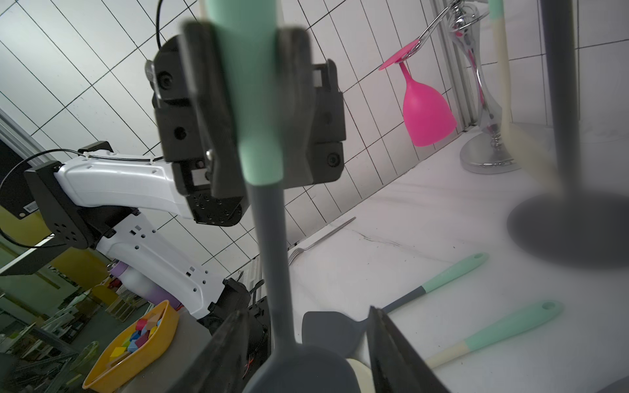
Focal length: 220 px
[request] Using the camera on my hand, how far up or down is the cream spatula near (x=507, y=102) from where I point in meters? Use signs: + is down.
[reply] -0.066
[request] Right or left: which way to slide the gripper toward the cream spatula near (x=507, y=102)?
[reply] right
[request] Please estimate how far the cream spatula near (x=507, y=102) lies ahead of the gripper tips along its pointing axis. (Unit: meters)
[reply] 0.210
